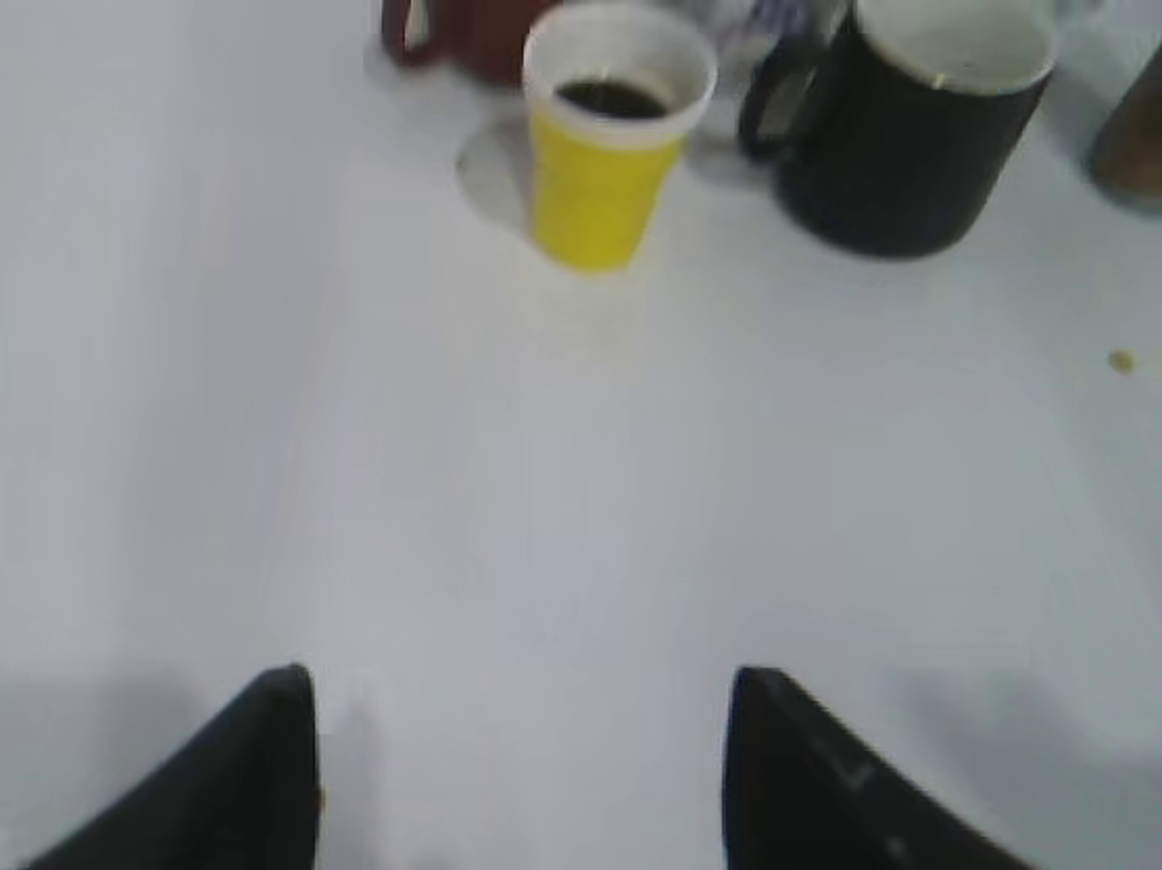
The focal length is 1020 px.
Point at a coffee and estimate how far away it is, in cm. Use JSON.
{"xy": [614, 94], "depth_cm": 40.6}
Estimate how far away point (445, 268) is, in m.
0.425
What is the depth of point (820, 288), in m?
0.434
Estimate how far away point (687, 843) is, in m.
0.304
